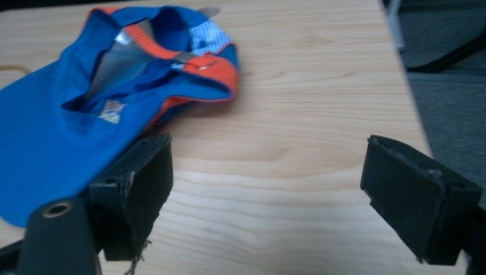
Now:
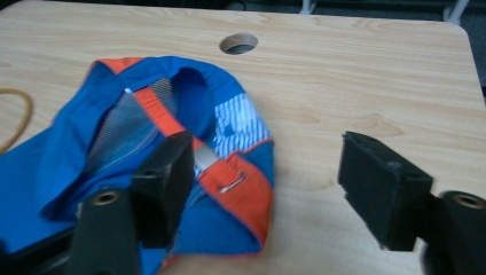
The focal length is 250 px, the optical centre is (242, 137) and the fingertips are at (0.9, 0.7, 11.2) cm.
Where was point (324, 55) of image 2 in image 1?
[272, 10]
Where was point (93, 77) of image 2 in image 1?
[89, 26]
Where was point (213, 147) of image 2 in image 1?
[192, 53]
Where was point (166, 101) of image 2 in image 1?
[151, 38]
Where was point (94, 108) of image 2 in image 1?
[92, 49]
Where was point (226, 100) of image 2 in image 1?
[198, 25]
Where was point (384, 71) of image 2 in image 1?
[317, 12]
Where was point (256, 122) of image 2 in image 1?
[222, 34]
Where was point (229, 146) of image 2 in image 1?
[204, 51]
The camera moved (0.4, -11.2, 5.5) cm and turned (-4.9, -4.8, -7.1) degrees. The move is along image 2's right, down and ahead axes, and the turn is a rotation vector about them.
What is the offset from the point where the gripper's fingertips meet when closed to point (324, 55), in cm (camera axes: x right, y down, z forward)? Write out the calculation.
In image 1: (272, 10)
Lens distortion: small
Without the rotation = (272, 10) rotated by (4.9, 4.8, 7.1) degrees = (313, -14)
Parallax in y = -14 - 55 = -69 px
Pixels from centre = -14 - 137 = -151 px
Depth = (focal length * move down - pixels from centre * move ahead) / parallax = (250 * (-11.2) - (-151) * 5.5) / (-69) = (-2800 - (-830.5)) / (-69) = -1969.5 / (-69) = 28.5 cm
Right of the camera = (x - centre x) * depth / focal length = (324 - 242) * 28.5 / 250 = 9.3 cm
Down from the camera = (y - centre y) * depth / focal length = (55 - 137) * 28.5 / 250 = -9.3 cm
From the fingertips = (right, down, depth) - fingertips = (9.3, -9.3, 28.5) - (0.9, 0.7, 11.2) = (8.4, -10.0, 17.3) cm
If I closed now, would that point be between the fingertips? no
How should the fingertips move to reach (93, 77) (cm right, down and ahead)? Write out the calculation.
In image 1: (89, 26)
Lens distortion: small
Without the rotation = (89, 26) rotated by (4.9, 4.8, 7.1) degrees = (126, -12)
Parallax in y = -12 - 77 = -89 px
Pixels from centre = -12 - 137 = -149 px
Depth = (focal length * move down - pixels from centre * move ahead) / parallax = (250 * (-11.2) - (-149) * 5.5) / (-89) = (-2800 - (-819.5)) / (-89) = -1980.5 / (-89) = 22.3 cm
Right of the camera ~ -13.5 cm
Down from the camera ~ -5.4 cm
From the fingertips = (right, down, depth) - fingertips = (-13.5, -5.4, 22.3) - (0.9, 0.7, 11.2) = (-14.4, -6.1, 11.1) cm
If I closed now, would that point be between the fingertips? no
